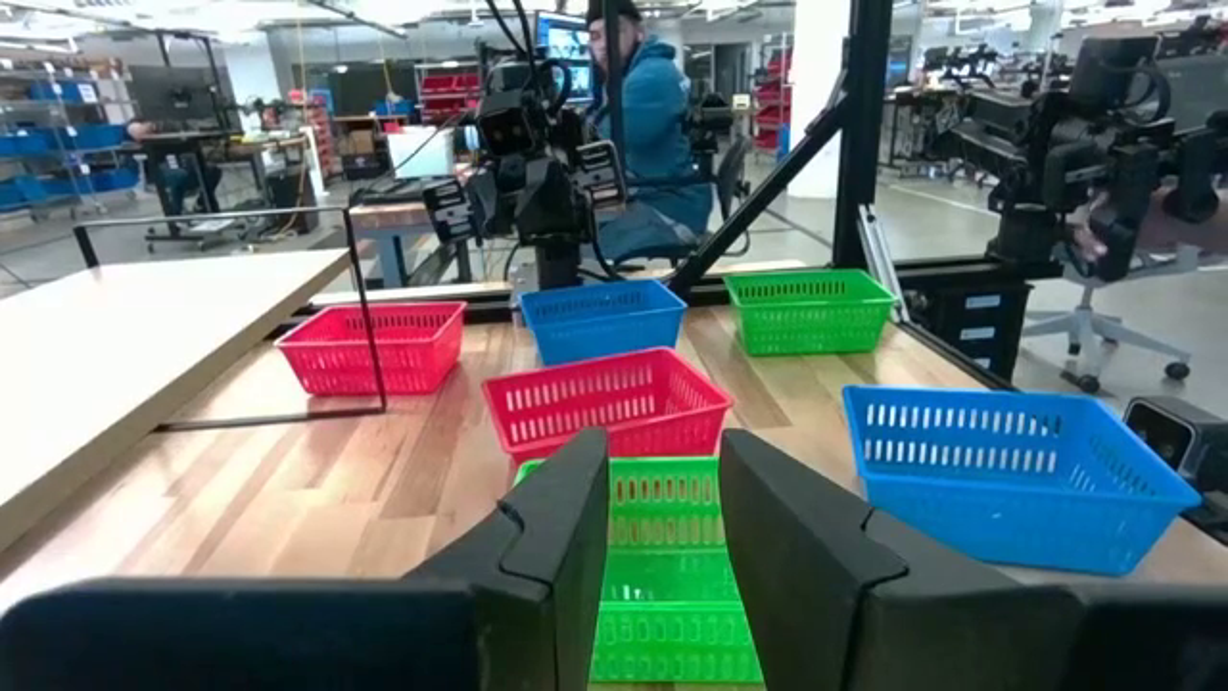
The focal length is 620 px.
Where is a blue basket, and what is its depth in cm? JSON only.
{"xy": [1039, 501], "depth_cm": 31.5}
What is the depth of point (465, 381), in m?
0.606
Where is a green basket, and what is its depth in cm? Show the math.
Location: (808, 309)
Edge pixels: (740, 314), (892, 309)
Size in the image = sqrt((892 - 740)^2 + (314 - 309)^2) = 152 px
True size ≈ 14.6 cm
Distance = focal length * true size / size in the image = 620 * 14.6 / 152 = 59.6 cm
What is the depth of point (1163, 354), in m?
2.030
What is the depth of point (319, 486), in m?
0.449
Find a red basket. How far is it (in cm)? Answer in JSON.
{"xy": [637, 394], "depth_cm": 50.0}
